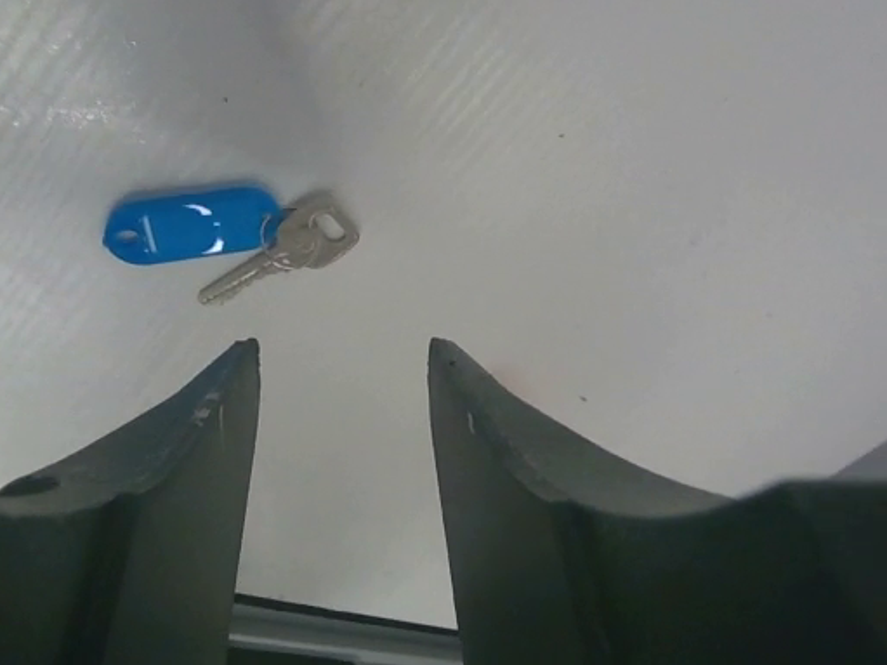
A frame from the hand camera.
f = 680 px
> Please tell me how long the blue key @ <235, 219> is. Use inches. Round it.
2 inches.
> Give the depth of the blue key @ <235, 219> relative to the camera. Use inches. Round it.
The blue key @ <235, 219> sits about 7 inches away.
